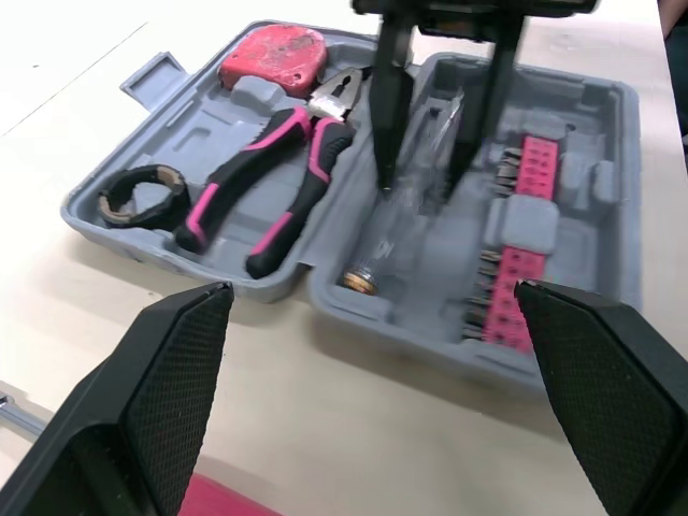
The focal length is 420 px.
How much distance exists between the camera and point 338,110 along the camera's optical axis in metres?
0.24

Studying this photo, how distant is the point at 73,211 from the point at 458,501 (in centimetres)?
20.5

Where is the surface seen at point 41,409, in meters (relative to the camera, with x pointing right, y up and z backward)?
(-0.120, -0.061, -0.164)

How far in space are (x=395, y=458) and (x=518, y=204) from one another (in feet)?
0.39

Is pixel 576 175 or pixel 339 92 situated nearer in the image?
pixel 576 175

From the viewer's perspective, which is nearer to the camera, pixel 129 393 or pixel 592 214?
pixel 129 393

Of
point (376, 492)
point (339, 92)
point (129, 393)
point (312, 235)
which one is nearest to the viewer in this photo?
point (129, 393)

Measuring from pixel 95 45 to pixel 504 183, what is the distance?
0.34 m

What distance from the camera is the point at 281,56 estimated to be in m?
0.27

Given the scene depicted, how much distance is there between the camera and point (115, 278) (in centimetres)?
19.9

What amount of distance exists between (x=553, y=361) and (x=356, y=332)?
0.09 metres

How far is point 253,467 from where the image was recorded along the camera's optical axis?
14.8 cm

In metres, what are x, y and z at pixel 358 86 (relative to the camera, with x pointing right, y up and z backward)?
(0.009, 0.103, -0.256)

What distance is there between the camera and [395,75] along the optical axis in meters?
0.17

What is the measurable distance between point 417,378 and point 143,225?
0.464 ft

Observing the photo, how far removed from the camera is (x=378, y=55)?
17.3 cm

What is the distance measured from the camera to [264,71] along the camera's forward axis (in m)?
0.26

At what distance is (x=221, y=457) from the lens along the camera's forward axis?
5.90 inches

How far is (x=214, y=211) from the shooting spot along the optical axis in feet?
0.65

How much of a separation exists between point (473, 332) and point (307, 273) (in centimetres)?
7.6

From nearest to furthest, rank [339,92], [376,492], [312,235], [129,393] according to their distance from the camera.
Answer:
1. [129,393]
2. [376,492]
3. [312,235]
4. [339,92]

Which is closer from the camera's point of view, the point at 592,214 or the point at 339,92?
the point at 592,214

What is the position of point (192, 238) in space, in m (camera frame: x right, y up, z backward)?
(-0.067, 0.008, -0.187)
